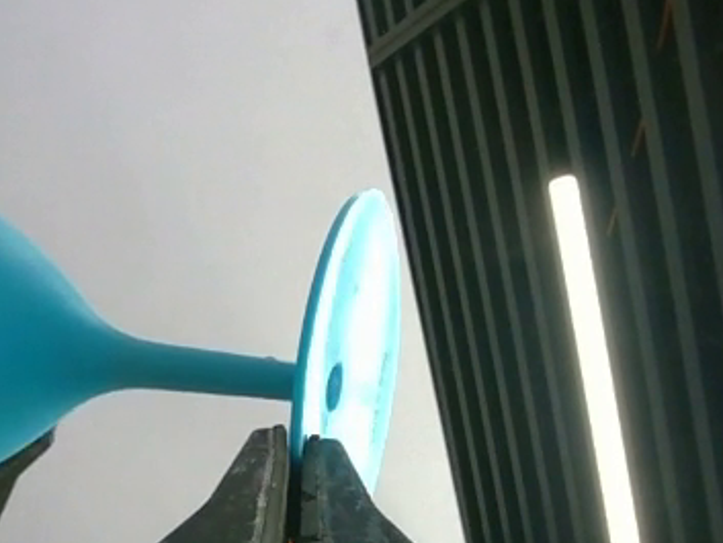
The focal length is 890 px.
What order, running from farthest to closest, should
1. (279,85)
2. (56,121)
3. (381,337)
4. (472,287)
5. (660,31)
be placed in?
1. (472,287)
2. (660,31)
3. (279,85)
4. (56,121)
5. (381,337)

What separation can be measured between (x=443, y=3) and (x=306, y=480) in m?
2.75

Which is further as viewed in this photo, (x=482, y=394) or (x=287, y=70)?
(x=482, y=394)

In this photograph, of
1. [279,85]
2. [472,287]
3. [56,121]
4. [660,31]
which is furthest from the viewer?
[472,287]

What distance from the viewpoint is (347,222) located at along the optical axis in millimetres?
156

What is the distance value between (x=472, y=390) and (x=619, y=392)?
2.466 ft

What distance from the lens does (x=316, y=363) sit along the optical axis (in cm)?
14.3

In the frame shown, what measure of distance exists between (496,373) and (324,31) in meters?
2.15

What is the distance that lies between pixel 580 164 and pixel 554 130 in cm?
13.5

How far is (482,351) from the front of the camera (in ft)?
9.89

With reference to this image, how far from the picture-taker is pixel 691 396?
2202 mm

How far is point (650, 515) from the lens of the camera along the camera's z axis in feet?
8.08

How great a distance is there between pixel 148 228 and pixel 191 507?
0.949 ft

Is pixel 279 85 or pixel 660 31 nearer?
pixel 279 85

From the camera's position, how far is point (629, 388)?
2439mm

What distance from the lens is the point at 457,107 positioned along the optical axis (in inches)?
112.08

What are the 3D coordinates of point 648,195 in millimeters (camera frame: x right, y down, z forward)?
(694, -180, 2216)

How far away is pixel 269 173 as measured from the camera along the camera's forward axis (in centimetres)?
94.6

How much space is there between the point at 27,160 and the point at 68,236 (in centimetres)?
8.2

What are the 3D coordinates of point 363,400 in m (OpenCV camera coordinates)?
(0.000, 0.026, 0.179)

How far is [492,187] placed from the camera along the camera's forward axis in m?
2.78

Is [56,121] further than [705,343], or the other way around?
[705,343]

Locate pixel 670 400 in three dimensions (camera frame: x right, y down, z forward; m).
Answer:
(0.789, 0.334, 2.300)
